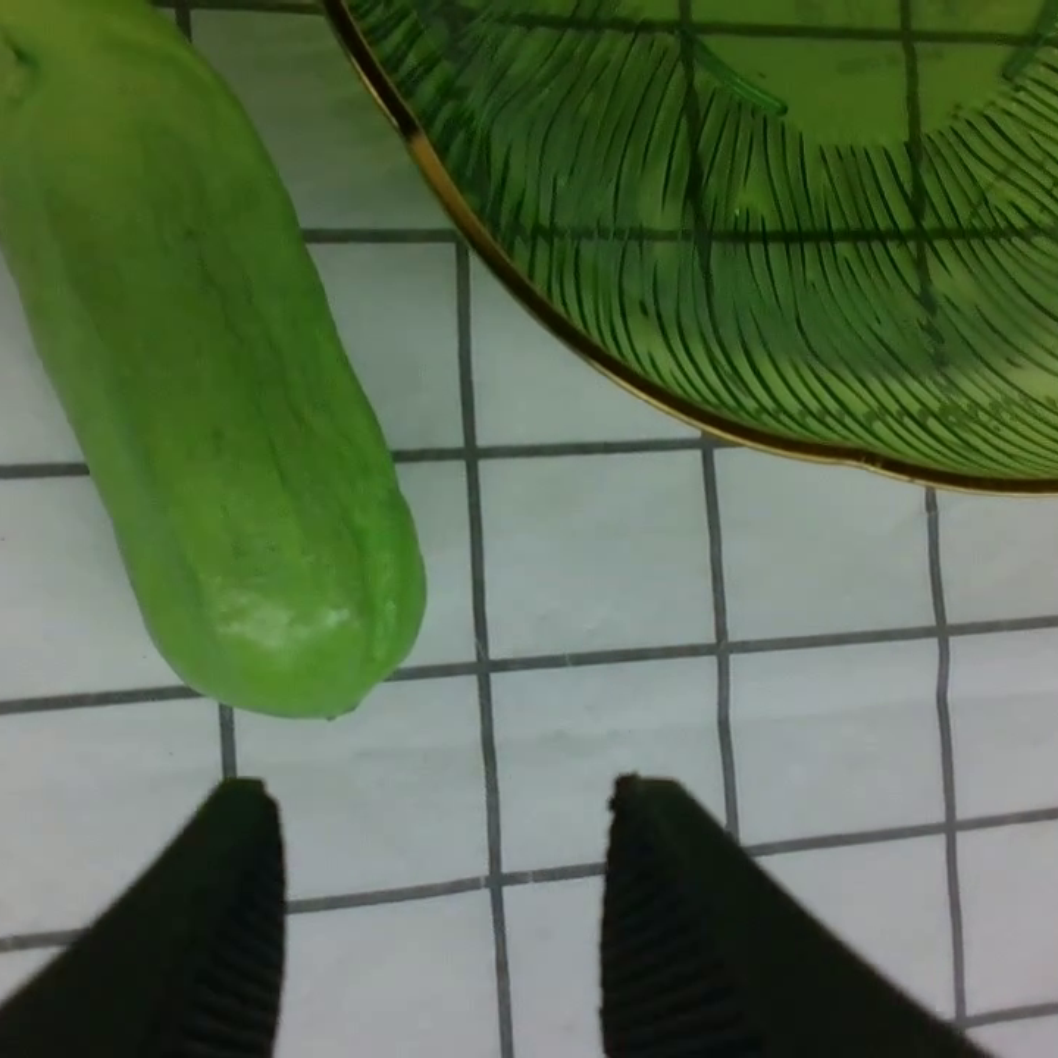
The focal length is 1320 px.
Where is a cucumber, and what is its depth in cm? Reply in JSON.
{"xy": [200, 369], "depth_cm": 18.8}
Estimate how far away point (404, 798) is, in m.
0.241
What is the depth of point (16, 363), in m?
0.224
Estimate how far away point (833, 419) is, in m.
0.242
